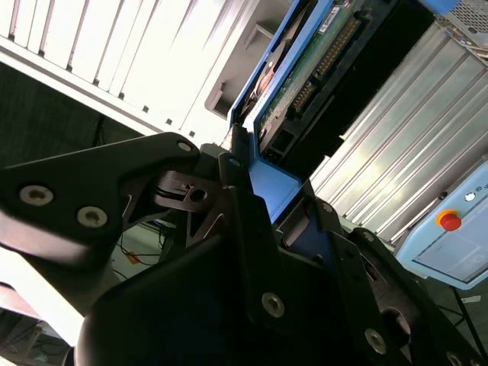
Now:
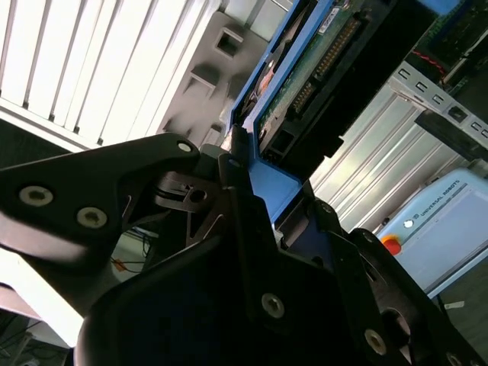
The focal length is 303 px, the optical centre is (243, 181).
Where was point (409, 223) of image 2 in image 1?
[471, 196]
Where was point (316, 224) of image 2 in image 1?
on the gripper
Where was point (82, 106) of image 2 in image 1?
[130, 68]
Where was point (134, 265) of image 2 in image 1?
[149, 258]
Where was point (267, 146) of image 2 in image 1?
moved
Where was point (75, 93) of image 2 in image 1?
[124, 53]
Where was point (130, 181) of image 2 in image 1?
on the gripper
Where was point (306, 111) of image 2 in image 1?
moved
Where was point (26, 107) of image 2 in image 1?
[69, 70]
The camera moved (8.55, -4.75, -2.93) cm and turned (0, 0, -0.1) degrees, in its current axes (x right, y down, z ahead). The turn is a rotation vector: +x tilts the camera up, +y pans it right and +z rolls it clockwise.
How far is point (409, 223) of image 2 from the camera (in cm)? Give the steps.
In image 1: (471, 196)
Lens distortion: small
With the camera's turn undone = (471, 196) rotated by (0, 0, 0.1) degrees = (471, 196)
Disparity in x = 471 − 409 = 62 px
Pixels from centre = 471 − 243 = 228 px
Depth = (focal length × move right − pixels from centre × move ahead) / disparity = (303 × 8.55 − 228 × (-2.93)) / 62 = (2590.65 − (-668.04)) / 62 = 3258.69 / 62 = 52.6 cm
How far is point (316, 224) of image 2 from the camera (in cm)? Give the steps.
In image 1: it moves with the camera, so can't triangulate
Estimated depth ≈ 11.4 cm
